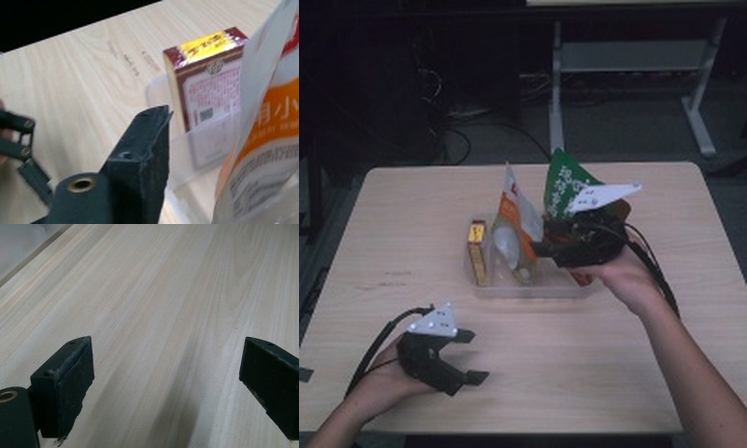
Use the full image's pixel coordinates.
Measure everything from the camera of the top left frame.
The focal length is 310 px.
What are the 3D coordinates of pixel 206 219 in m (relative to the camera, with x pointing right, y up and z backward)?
(0.047, -0.089, -0.257)

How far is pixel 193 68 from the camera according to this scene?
0.20 metres

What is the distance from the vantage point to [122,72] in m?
0.41

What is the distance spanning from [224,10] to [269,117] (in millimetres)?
374

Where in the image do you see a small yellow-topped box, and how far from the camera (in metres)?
(204, 88), 0.221 metres

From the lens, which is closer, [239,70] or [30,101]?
[239,70]

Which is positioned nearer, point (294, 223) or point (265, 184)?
point (265, 184)

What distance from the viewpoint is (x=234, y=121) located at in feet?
0.84

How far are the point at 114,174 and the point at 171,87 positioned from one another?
15.8 centimetres

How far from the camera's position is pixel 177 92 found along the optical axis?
0.713 feet

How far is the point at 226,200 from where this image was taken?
6.50 inches

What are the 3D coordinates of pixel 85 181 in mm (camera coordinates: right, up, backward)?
(-13, -15, -71)

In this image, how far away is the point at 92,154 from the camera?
1.083 feet

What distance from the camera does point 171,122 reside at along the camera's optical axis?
26.7cm

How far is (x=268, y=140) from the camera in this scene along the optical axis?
154 mm

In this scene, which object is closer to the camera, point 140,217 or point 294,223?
point 140,217

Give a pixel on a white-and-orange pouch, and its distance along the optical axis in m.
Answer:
[283,102], 0.140 m

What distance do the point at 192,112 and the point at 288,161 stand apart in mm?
81

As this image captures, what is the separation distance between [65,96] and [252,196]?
0.918ft
